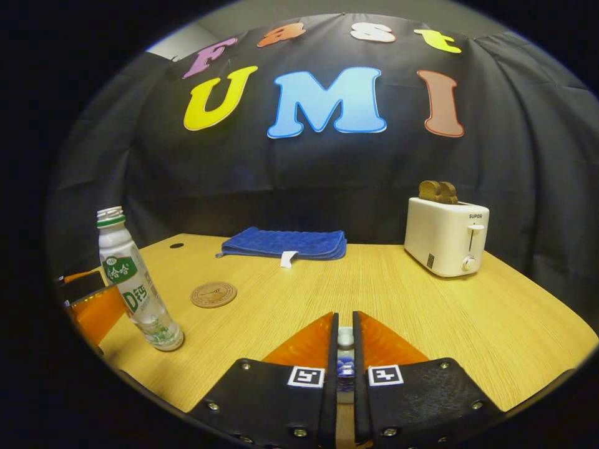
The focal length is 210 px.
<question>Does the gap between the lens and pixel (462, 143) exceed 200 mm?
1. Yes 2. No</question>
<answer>1.</answer>
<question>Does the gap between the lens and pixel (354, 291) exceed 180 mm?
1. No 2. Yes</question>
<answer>2.</answer>
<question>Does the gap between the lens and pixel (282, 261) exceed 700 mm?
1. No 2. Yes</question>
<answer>1.</answer>
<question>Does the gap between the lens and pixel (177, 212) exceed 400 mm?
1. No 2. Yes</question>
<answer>2.</answer>
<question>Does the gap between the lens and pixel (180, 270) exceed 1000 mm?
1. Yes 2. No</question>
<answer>2.</answer>
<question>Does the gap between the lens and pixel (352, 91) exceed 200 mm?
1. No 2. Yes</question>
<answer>2.</answer>
